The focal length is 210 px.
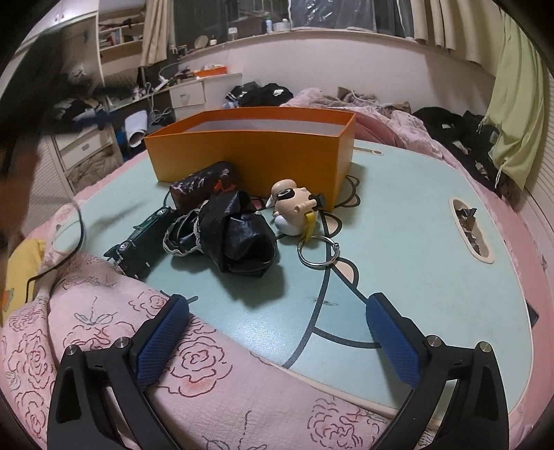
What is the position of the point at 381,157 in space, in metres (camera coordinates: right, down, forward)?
(0.154, -0.113, 0.272)

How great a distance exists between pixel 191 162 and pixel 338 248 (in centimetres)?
18.0

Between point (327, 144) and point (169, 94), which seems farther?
point (169, 94)

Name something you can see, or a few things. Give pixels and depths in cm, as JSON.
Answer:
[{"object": "orange box", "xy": [256, 152], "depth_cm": 17.6}, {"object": "figurine", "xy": [294, 208], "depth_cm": 14.1}, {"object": "pale bench", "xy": [416, 249], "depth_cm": 14.2}]

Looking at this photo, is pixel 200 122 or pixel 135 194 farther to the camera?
pixel 200 122

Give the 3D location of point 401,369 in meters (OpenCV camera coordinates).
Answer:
(0.049, 0.053, 0.060)

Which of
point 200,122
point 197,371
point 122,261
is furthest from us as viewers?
point 200,122

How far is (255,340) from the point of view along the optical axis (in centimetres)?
10.4

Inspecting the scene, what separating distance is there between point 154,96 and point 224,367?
2.033 metres

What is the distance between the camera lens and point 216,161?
0.201m

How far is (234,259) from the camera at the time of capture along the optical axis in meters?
0.113

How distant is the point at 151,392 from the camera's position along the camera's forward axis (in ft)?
0.180

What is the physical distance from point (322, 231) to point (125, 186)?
0.302 m

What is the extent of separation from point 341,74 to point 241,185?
129.5cm

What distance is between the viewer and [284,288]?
0.421ft

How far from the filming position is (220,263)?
11.9 centimetres

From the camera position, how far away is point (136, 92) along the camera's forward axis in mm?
1272

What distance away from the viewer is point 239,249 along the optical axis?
10.8 centimetres
